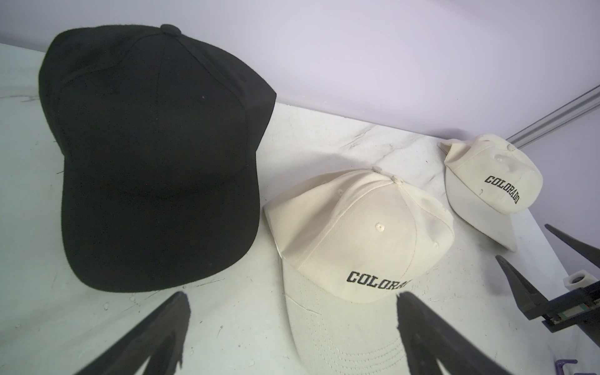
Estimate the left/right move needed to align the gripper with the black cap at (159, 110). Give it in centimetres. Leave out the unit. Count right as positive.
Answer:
-10.6
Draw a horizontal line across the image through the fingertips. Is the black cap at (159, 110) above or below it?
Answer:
above
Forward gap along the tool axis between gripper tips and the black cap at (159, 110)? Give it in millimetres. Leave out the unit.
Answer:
109
